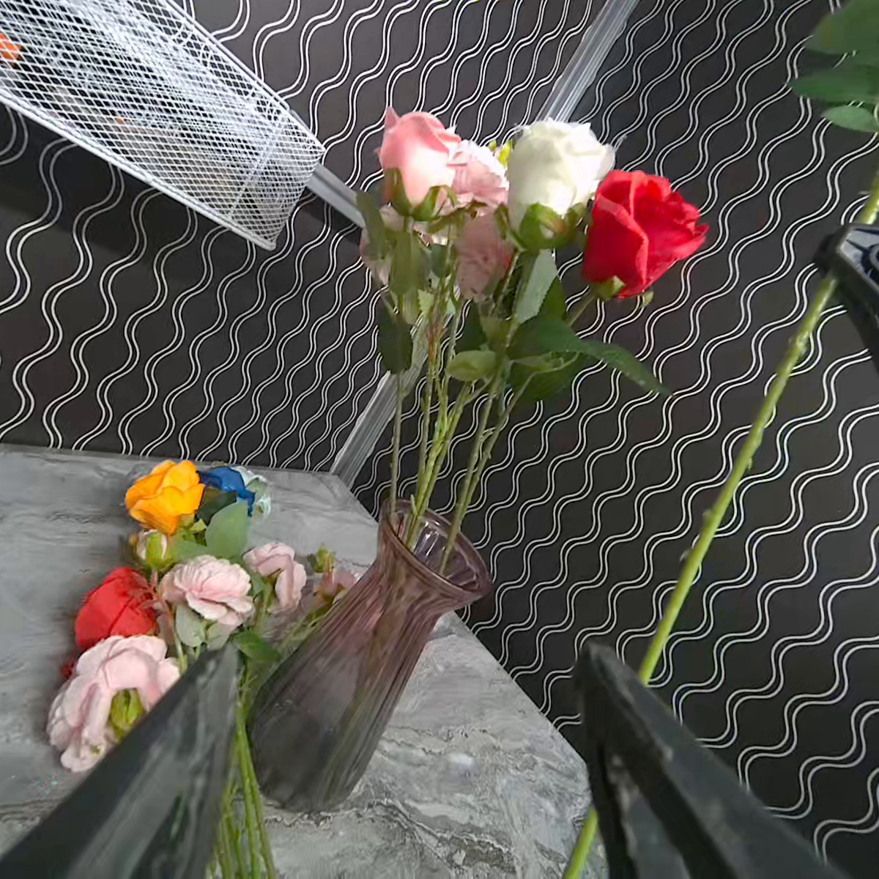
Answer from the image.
Q: Which of the two, the ribbed smoky-pink vase or the red bloom at (648,230), is farther from the gripper's fingertips right now?
A: the red bloom B: the ribbed smoky-pink vase
A: B
Q: Does the pale pink bloom at (125,664) have to shift right or left so it's in the horizontal middle of the photo?
A: right B: left
A: A
Q: gripper goes 10cm forward, fingertips past the pale pink bloom at (125,664)?
A: No B: Yes
A: A
